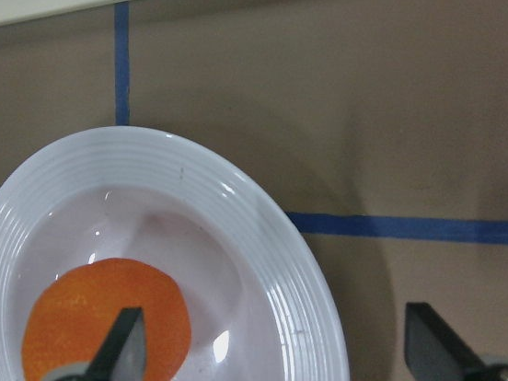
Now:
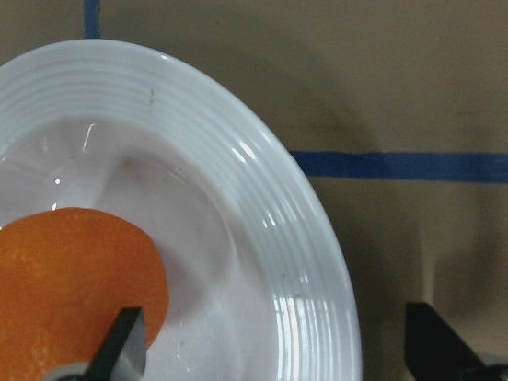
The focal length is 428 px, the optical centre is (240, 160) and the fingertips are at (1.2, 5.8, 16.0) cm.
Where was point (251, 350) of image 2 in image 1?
[260, 376]
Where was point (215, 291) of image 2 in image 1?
[229, 325]
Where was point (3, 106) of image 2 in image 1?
[51, 174]
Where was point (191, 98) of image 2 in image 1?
[215, 177]
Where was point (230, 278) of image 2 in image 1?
[242, 315]
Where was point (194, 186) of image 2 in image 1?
[212, 241]
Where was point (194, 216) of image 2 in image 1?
[211, 264]
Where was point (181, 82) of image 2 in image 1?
[206, 164]
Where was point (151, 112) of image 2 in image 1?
[180, 185]
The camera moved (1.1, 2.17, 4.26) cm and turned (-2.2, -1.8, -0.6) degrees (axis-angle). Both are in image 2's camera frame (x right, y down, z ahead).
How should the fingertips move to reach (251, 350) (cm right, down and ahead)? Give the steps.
Match in image 1: (260, 376)
Lens distortion: small
Without the rotation = (260, 376) rotated by (2.2, 1.8, 0.6) degrees = (271, 356)
Disparity in x = 271 - 251 = 20 px
Pixels from centre = 271 - 240 = 31 px
Depth = (focal length · move right - pixels from centre · move ahead) / disparity = (428 · 1.1 - 31 · 4.26) / 20 = (470.8 - 132.06) / 20 = 338.74 / 20 = 16.9 cm
Right of the camera = (x - centre x) · depth / focal length = (251 - 240) · 16.9 / 428 = 0.4 cm
Down from the camera = (y - centre y) · depth / focal length = (350 - 160) · 16.9 / 428 = 7.5 cm
From the fingertips = (right, down, depth) - fingertips = (0.4, 7.5, 16.9) - (1.2, 5.8, 16.0) = (-0.8, 1.7, 0.9) cm
Would the fingertips close on that exact spot? no
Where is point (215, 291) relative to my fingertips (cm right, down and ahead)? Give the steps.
Match in image 1: (229, 325)
Lens distortion: small
Without the rotation = (229, 325) rotated by (2.2, 1.8, 0.6) degrees = (241, 306)
Disparity in x = 241 - 215 = 26 px
Pixels from centre = 241 - 240 = 1 px
Depth = (focal length · move right - pixels from centre · move ahead) / disparity = (428 · 1.1 - 1 · 4.26) / 26 = (470.8 - 4.26) / 26 = 466.54 / 26 = 17.9 cm
Right of the camera = (x - centre x) · depth / focal length = (215 - 240) · 17.9 / 428 = -1.0 cm
Down from the camera = (y - centre y) · depth / focal length = (291 - 160) · 17.9 / 428 = 5.5 cm
From the fingertips = (right, down, depth) - fingertips = (-1.0, 5.5, 17.9) - (1.2, 5.8, 16.0) = (-2.2, -0.3, 1.9) cm
Would the fingertips close on that exact spot? no
